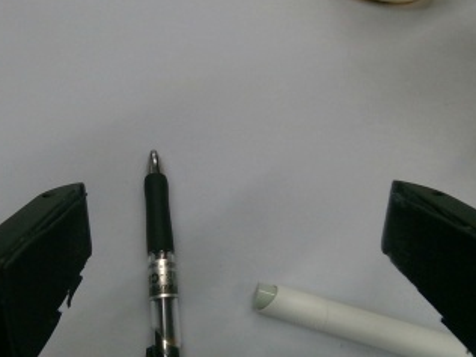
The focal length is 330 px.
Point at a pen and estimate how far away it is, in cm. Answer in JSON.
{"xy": [163, 273], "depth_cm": 13.5}
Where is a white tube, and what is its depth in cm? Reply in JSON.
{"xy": [300, 308], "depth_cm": 13.2}
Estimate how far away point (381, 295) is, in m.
0.145
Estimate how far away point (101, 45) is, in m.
0.218
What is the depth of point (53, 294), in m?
0.075
